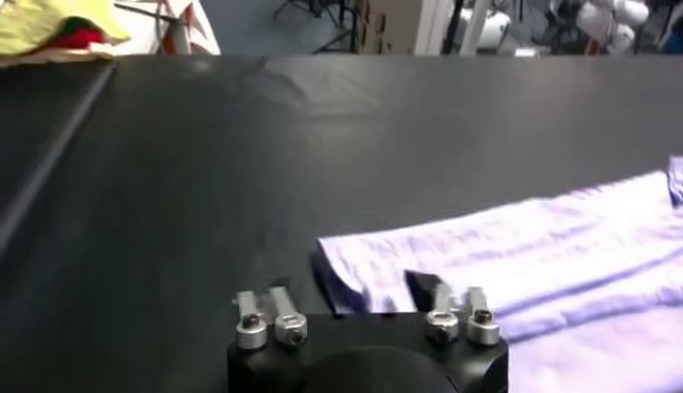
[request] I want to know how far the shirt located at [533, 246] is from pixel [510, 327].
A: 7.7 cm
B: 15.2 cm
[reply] A
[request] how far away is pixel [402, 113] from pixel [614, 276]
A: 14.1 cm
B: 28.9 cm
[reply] B
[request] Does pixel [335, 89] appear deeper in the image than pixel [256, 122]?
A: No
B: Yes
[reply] B
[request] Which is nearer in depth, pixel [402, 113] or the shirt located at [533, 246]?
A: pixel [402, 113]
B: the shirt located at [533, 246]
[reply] B
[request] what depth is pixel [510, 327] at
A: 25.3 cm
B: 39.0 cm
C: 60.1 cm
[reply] A
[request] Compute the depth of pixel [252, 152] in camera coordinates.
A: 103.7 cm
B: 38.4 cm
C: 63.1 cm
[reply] B
